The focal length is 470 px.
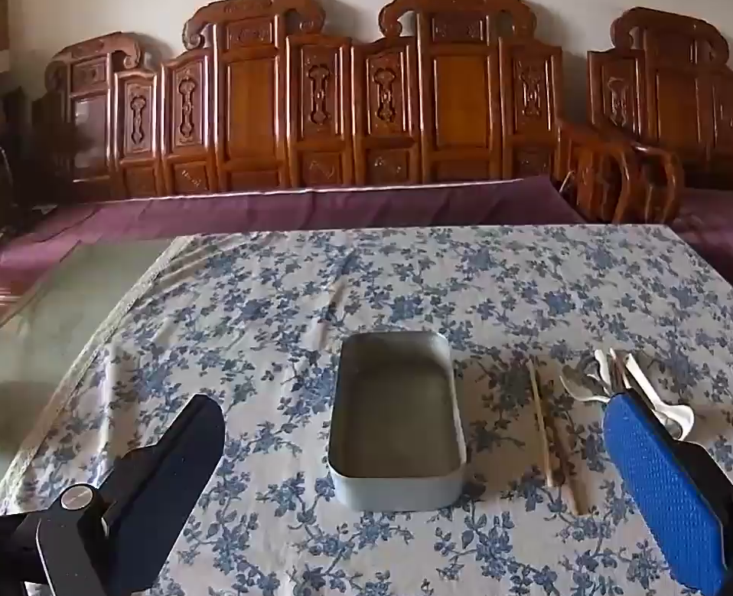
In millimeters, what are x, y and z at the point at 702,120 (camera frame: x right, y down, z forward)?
(1215, -634, 1306)

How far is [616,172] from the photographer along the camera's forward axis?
1.04 m

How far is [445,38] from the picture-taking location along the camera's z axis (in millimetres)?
1344

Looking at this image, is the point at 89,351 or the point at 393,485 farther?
the point at 89,351

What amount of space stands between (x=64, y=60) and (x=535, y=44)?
1.81 meters

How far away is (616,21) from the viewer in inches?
48.95

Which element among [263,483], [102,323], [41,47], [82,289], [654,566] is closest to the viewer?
[654,566]

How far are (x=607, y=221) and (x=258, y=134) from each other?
1.13 m

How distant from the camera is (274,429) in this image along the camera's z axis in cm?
50.0

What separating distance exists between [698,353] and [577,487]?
304 mm

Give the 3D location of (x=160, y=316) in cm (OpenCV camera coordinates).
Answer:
(-32.9, 3.4, 70.1)

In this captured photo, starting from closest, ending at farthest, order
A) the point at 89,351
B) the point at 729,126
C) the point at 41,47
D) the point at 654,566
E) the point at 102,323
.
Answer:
the point at 654,566, the point at 89,351, the point at 102,323, the point at 729,126, the point at 41,47

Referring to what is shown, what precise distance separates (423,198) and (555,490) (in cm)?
108.6

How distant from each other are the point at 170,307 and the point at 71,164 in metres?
1.36

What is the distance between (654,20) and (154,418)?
181.0cm

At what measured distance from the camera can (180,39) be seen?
1439 mm

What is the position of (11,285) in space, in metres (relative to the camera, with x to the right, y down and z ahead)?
(-1.105, -0.015, 1.155)

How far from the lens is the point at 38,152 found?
157.9 centimetres

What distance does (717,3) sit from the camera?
1140 mm

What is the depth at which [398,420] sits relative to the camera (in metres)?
0.50

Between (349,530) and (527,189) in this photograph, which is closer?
(349,530)

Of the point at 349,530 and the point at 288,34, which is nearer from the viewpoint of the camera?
the point at 349,530

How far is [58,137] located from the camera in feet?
5.12
